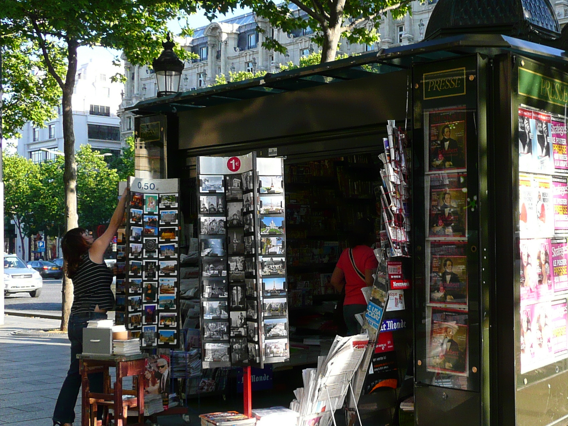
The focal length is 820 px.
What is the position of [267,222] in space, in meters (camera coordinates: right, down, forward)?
(-0.12, 0.07, 6.18)

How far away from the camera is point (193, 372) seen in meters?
8.21

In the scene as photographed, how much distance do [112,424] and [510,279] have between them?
3649 mm

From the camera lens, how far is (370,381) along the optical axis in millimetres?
6756

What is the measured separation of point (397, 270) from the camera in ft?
21.0

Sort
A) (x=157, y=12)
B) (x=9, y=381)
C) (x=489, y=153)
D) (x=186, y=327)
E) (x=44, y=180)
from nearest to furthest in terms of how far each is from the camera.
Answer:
(x=489, y=153)
(x=186, y=327)
(x=9, y=381)
(x=157, y=12)
(x=44, y=180)

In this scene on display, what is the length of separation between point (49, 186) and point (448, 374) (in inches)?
2555

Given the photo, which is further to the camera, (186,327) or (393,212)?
(186,327)

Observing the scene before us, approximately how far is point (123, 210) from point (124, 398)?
1665 millimetres

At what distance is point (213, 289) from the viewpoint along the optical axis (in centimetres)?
621

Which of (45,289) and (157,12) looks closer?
(157,12)

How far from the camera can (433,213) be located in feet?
20.4

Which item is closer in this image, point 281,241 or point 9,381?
point 281,241

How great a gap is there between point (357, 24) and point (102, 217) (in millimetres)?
52529

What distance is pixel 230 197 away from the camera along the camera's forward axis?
6.30 metres

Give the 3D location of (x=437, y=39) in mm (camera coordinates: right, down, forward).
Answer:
(1393, -1584, 7392)

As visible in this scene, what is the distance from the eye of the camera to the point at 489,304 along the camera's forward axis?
19.6 feet

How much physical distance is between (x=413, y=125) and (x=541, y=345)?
1.96m

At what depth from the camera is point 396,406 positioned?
6.92m

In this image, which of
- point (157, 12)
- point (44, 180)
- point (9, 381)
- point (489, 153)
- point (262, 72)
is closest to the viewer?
point (489, 153)

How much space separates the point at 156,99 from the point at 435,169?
376cm

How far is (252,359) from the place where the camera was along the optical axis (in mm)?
6109

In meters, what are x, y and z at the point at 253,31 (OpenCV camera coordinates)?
(-2.40, -14.86, 67.93)
